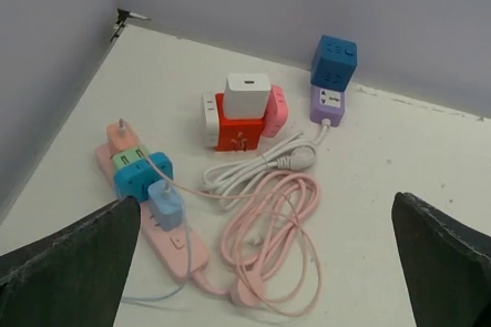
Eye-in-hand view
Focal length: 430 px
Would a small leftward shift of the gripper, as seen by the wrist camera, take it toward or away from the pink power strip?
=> toward
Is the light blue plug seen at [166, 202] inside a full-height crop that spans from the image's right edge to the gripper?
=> no
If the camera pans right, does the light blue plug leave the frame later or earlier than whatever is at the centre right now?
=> earlier
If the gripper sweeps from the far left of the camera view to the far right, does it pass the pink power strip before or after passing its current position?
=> before
